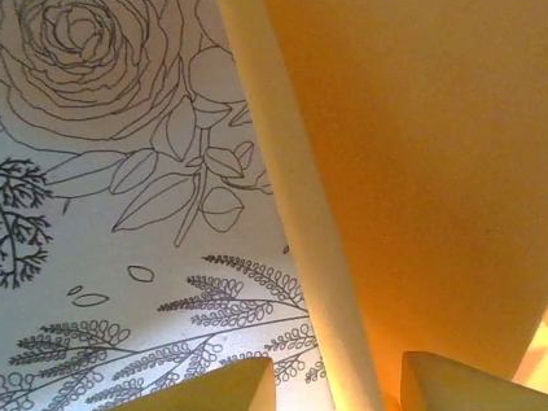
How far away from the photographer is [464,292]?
102 millimetres

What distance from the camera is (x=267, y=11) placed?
0.306 ft

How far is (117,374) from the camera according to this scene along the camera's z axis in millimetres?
108

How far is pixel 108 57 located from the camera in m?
0.093

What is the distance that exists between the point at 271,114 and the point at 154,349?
5.5 centimetres

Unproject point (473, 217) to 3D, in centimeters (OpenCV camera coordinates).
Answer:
(4.0, 0.2, 9.8)

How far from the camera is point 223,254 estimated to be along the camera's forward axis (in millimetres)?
111

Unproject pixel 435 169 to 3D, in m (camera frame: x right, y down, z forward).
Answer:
(0.032, -0.007, 0.097)

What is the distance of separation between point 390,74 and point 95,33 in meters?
0.054

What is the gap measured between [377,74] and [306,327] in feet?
0.210

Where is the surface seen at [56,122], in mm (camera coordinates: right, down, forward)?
(-38, -15, 93)

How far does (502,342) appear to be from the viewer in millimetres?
102

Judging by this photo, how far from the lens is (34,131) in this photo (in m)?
0.092

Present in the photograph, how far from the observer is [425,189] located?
98 mm

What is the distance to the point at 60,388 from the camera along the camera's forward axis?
0.104 m

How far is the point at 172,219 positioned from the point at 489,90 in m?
0.067

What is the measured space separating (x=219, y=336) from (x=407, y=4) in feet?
0.262

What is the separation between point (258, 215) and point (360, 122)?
1.25 inches
